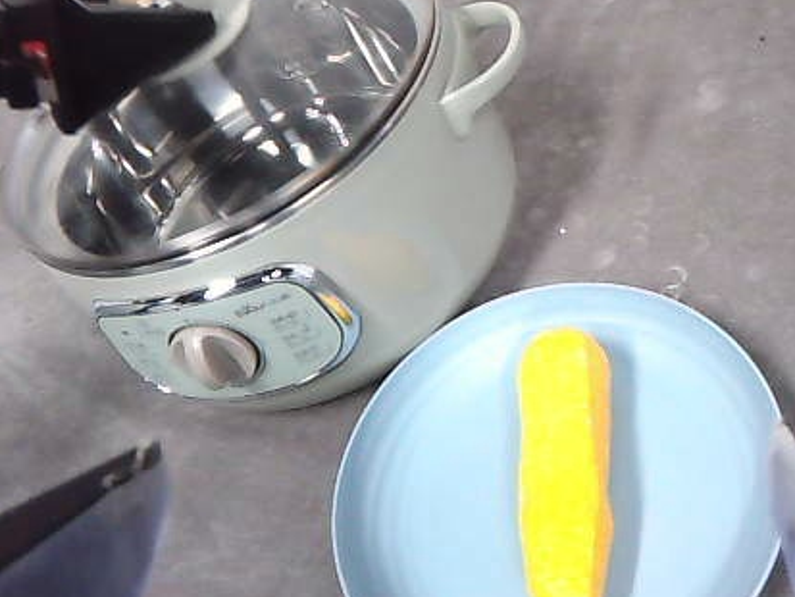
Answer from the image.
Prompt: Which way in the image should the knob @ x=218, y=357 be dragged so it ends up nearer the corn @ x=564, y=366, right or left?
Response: right

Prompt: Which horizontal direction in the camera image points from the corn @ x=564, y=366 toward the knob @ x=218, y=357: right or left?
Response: left

